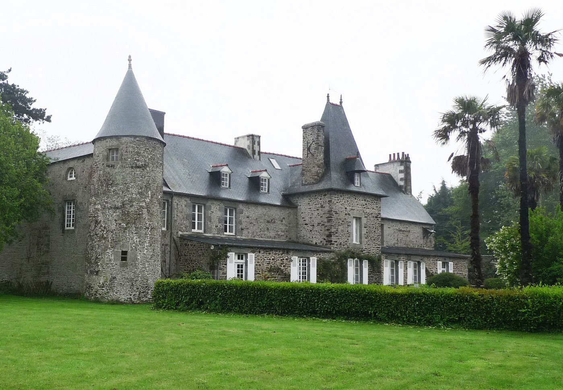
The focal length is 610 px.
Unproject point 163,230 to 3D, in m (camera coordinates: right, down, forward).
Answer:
(-5.04, 1.51, 25.97)

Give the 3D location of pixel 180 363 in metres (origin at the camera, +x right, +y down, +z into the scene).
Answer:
(-1.78, 2.96, 10.67)

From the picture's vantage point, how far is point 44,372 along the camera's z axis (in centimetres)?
980

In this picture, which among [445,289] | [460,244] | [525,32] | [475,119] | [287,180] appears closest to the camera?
[445,289]

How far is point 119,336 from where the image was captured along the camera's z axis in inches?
526

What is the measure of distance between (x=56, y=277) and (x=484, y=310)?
18366 mm

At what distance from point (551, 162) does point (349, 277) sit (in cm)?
1125

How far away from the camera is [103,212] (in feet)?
76.9

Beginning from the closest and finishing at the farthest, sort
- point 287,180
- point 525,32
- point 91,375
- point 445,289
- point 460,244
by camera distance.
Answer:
1. point 91,375
2. point 445,289
3. point 525,32
4. point 287,180
5. point 460,244

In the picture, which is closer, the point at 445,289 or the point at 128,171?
the point at 445,289

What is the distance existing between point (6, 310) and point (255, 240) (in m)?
13.1

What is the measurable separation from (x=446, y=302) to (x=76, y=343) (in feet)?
30.5

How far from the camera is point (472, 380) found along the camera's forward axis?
384 inches

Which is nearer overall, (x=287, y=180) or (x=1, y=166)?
(x=1, y=166)

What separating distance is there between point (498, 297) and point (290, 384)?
803 cm

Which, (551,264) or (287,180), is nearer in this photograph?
(551,264)

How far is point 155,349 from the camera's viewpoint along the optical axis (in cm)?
1184

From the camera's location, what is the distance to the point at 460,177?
30438 mm

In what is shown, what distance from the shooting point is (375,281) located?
31.8 meters

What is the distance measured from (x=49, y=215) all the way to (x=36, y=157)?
2.70m

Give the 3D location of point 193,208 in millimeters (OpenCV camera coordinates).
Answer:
(-3996, 611, 27531)

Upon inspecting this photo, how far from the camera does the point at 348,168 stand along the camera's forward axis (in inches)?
1253

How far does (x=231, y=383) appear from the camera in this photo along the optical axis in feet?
31.0
